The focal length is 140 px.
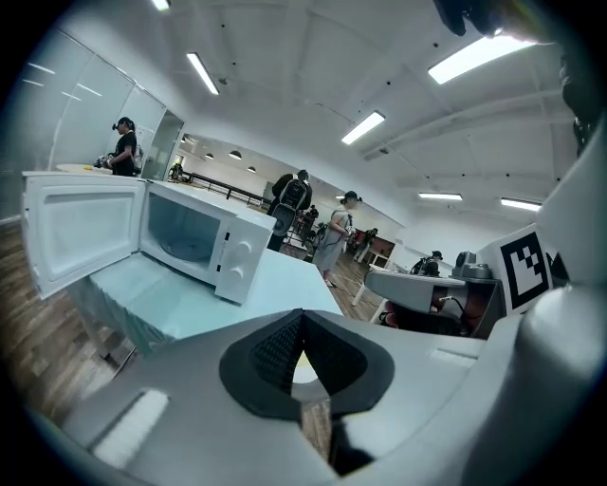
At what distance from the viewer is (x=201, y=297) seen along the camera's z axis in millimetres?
340

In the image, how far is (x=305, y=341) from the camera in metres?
0.099

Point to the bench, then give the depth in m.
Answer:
(275, 284), 0.587 m

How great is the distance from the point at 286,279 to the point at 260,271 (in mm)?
132

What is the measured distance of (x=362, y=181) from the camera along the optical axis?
3.919 meters

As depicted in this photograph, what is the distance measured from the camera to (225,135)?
2955mm

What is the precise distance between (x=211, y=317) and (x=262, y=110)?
445.2cm

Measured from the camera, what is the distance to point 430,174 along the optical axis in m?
2.864

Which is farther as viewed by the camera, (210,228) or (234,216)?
(210,228)

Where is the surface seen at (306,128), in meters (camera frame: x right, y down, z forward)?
(0.078, -2.929, 3.186)

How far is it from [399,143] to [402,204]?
7.878 ft

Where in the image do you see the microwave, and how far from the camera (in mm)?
(232, 256), 341 mm

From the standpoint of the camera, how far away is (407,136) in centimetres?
222.2

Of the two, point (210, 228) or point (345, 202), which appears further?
point (345, 202)

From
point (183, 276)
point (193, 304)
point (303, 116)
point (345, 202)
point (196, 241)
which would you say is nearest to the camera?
point (193, 304)

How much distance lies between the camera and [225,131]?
2.916 metres

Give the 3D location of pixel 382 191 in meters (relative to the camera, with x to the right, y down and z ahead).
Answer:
(2.523, -1.572, 4.108)

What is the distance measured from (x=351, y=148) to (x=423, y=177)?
7.357 feet

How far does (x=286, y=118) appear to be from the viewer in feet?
9.904
